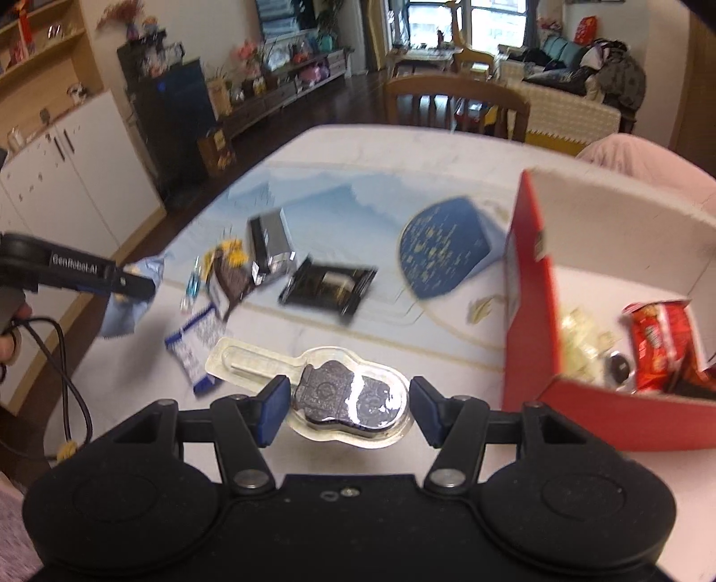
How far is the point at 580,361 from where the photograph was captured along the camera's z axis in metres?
0.204

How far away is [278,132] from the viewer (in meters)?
2.576

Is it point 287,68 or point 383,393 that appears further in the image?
point 287,68

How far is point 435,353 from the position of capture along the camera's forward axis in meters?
0.276

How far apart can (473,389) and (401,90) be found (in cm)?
93.5

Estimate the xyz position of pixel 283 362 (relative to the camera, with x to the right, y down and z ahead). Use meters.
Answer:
(-0.032, 0.027, 0.154)

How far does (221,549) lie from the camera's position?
0.125ft

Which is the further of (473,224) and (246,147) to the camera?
(246,147)

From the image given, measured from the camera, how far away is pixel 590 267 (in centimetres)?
30.1

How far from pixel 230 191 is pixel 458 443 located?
0.534 meters

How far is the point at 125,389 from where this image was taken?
0.282 metres

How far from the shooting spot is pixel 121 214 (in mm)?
1612

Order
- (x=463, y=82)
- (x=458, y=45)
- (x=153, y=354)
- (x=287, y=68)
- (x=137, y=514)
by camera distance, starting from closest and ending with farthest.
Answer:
(x=137, y=514)
(x=153, y=354)
(x=463, y=82)
(x=287, y=68)
(x=458, y=45)

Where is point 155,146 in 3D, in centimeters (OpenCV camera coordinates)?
(-132.7, -108.8, 180.2)

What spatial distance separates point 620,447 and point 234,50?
3501 mm

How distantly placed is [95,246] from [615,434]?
7.146 ft

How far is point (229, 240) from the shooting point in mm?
413
